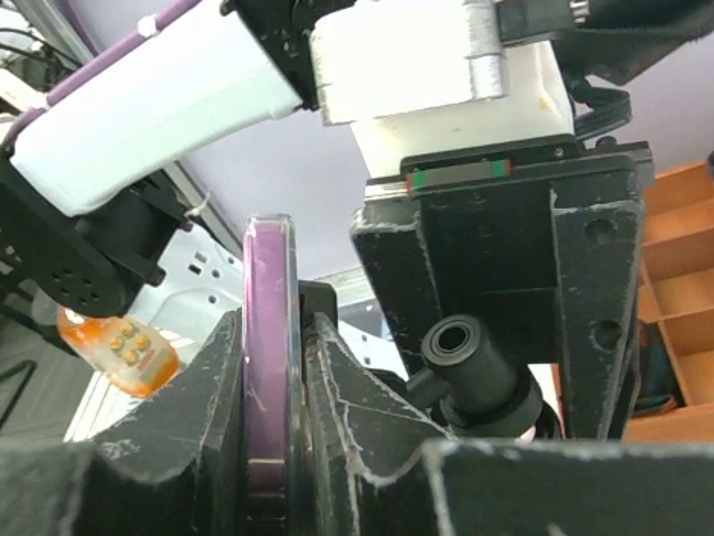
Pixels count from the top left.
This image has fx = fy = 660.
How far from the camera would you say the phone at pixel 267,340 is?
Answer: roughly 11.7 cm
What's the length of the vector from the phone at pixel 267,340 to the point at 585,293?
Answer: roughly 10.9 cm
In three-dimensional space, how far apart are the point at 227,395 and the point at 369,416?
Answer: roughly 2.1 cm
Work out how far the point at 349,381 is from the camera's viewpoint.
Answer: roughly 10.1 cm
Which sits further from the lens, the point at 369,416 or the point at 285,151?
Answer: the point at 285,151
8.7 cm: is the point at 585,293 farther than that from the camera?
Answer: yes
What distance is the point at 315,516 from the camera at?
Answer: roughly 9.8 cm
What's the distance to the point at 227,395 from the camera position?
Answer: roughly 9.4 cm
